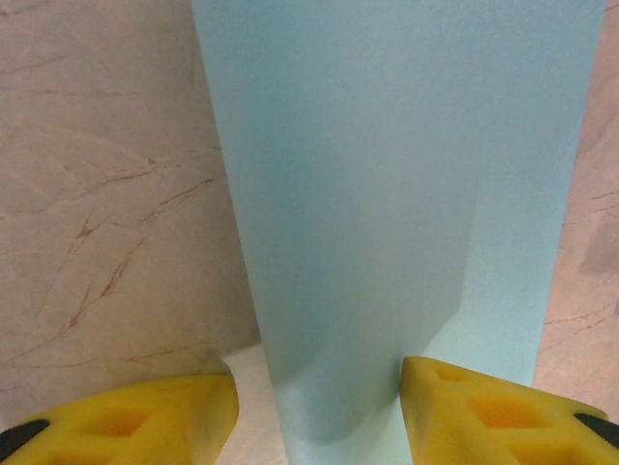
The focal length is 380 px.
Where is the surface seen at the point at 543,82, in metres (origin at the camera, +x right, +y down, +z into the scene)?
(0.053, -0.033, 0.083)

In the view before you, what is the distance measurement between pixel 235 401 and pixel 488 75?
0.300 feet

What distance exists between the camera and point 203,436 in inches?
3.23

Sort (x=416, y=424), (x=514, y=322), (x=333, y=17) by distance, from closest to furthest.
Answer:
(x=333, y=17) < (x=416, y=424) < (x=514, y=322)

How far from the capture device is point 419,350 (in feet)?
0.324

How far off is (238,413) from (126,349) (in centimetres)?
3.2

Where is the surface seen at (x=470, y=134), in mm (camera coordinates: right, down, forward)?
(36, -21, 81)

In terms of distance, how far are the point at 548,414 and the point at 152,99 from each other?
84 mm

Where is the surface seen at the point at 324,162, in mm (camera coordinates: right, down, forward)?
(4, -13, 70)

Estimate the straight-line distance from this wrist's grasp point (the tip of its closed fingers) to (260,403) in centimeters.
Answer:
1.4

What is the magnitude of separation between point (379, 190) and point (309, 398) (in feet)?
0.171

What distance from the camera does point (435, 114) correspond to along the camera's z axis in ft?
0.249

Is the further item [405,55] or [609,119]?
[609,119]

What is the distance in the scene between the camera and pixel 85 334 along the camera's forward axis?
72mm

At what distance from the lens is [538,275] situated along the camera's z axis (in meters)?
0.110

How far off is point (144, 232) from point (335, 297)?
0.131 feet

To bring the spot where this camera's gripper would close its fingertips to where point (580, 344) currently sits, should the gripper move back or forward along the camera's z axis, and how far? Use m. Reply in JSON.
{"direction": "forward", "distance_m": 0.040}

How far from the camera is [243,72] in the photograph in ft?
0.199

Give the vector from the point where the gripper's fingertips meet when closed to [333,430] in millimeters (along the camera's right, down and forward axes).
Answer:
(7, 15, 3)

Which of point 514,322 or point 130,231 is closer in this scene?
point 130,231

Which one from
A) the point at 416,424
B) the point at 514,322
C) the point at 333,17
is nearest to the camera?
the point at 333,17

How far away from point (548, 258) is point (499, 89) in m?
0.055

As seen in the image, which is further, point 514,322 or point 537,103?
point 514,322

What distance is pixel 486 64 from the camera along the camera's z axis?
76 millimetres

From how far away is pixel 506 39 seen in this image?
75mm

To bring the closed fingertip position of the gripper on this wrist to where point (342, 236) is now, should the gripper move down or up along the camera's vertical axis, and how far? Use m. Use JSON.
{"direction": "up", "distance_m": 0.035}

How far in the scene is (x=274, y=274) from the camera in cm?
7.7
